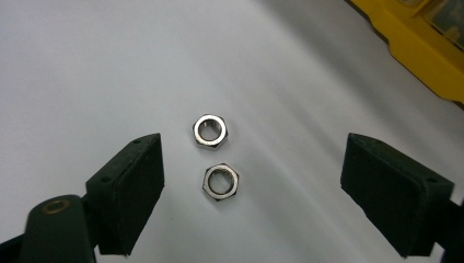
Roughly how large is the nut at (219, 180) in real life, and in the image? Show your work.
Physical span ≈ 2.2 cm
Edges: (207, 168), (233, 194)
Apparent span = sqrt((233 - 207)^2 + (194 - 168)^2) = 37 px
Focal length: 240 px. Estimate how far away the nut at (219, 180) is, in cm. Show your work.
Distance from the camera = focal length * physical span / apparent span = 240 * 2.2 / 37 = 14.3 cm
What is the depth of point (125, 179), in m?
0.069
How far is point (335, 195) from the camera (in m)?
0.152
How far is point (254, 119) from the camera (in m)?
0.165
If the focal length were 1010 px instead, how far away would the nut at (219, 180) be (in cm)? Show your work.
Distance from the camera = focal length * physical span / apparent span = 1010 * 2.2 / 37 = 60.1 cm
